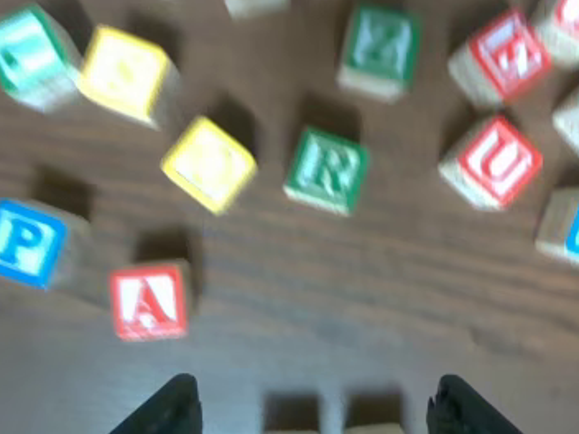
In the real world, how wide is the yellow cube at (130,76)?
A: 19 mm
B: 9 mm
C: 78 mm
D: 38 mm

D: 38 mm

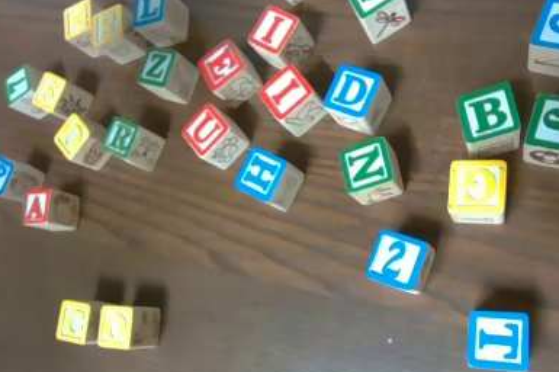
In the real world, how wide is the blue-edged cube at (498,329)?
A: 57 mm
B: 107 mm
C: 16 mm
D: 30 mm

D: 30 mm

